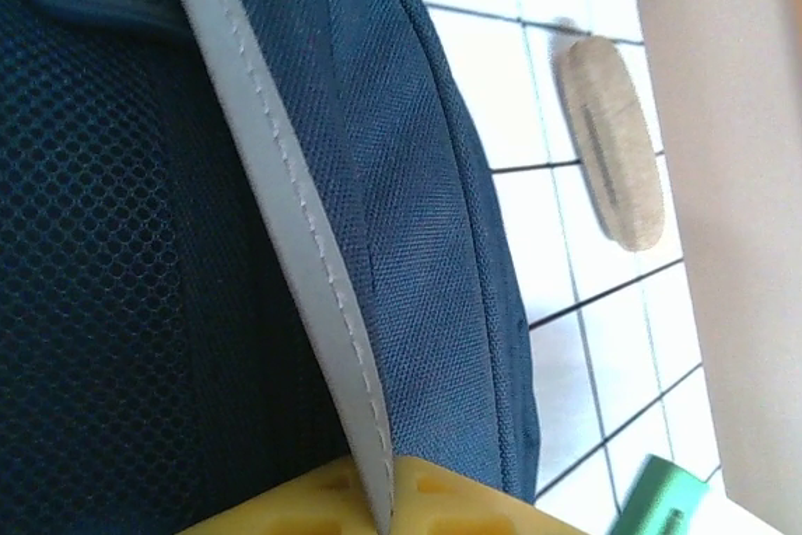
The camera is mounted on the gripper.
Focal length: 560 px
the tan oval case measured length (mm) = 161
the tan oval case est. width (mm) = 51
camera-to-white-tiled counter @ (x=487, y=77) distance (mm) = 348
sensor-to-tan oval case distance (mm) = 385
